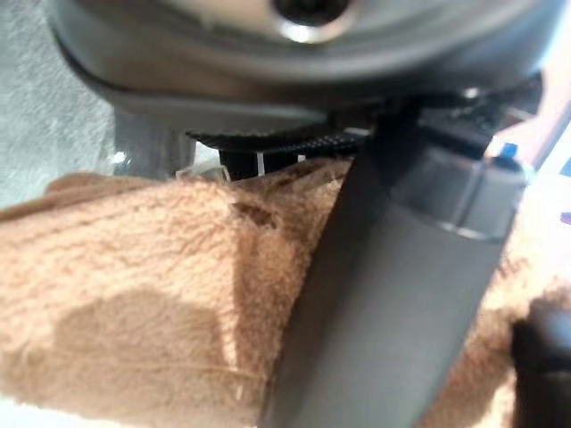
Out of pixel x=243, y=307 and pixel x=379, y=98, the one further from the camera is pixel x=243, y=307.
Pixel x=72, y=345 lies at roughly 3.0 inches from the camera.
The distance between the lens and pixel x=465, y=330 is 2.4 inches.
